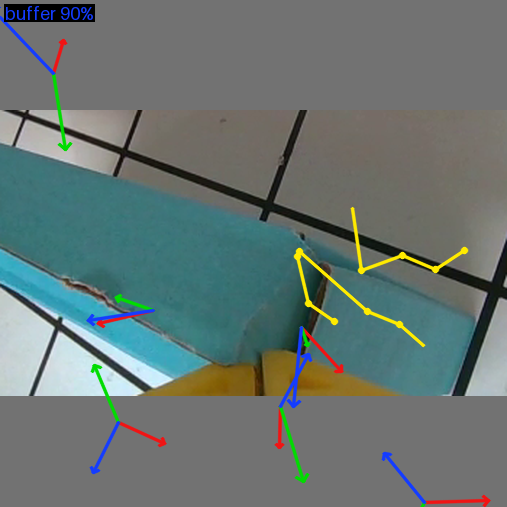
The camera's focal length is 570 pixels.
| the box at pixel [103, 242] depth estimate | 5 inches |
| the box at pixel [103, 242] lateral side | left |
